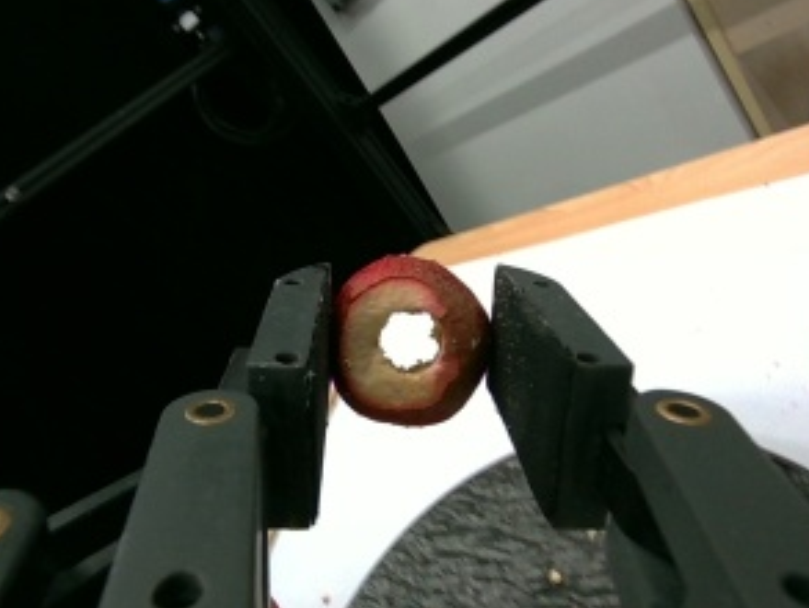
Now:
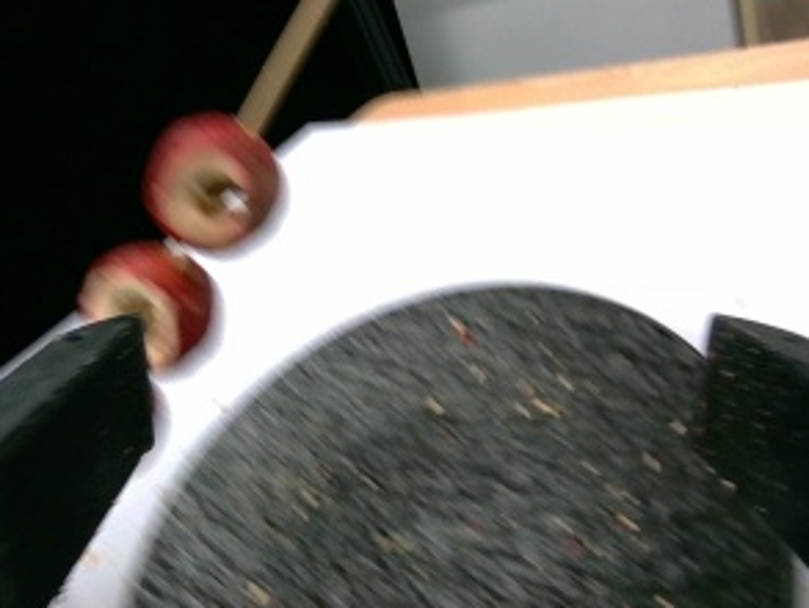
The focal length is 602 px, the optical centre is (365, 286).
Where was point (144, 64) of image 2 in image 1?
[189, 253]
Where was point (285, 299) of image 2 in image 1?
[367, 471]
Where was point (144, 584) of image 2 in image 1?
out of view
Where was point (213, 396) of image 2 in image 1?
[314, 591]
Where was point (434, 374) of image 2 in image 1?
[543, 538]
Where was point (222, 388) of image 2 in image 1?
[321, 580]
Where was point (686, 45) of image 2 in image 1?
[691, 129]
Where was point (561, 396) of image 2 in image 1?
hidden
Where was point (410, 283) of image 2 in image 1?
[490, 435]
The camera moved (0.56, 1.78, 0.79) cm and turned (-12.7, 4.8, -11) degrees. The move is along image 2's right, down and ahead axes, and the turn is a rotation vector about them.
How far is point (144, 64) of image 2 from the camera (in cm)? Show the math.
Match in image 1: (189, 253)
Lens distortion: small
Without the rotation = (189, 253) rotated by (12.7, -4.8, 11) degrees = (147, 72)
Disparity in y = 72 − 64 = 8 px, too small to triangulate
Depth by eye ≈ 136.7 cm
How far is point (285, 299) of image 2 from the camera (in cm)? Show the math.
Match in image 1: (367, 471)
Lens distortion: small
Without the rotation = (367, 471) rotated by (12.7, -4.8, 11) degrees = (296, 326)
Disparity in y = 326 − 299 = 27 px
Pixels from centre = 326 − 286 = 40 px
Depth = (focal length × move down − pixels from centre × move ahead) / disparity = (602 × 1.78 − 40 × 0.79) / 27 = (1071.56 − 31.6) / 27 = 1039.96 / 27 = 38.5 cm
